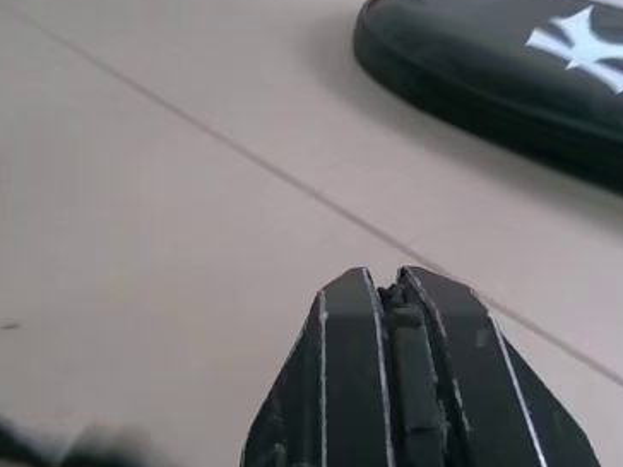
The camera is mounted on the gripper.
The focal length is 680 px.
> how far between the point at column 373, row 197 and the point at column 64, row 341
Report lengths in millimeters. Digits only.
121
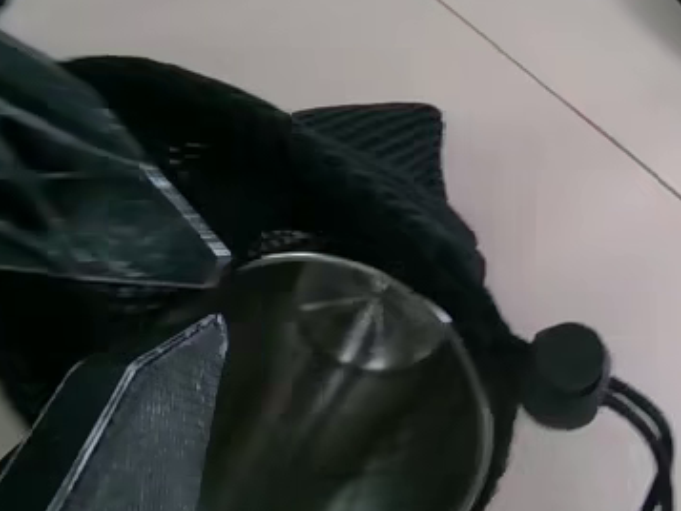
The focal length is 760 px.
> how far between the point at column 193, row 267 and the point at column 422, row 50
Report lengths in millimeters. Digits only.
212
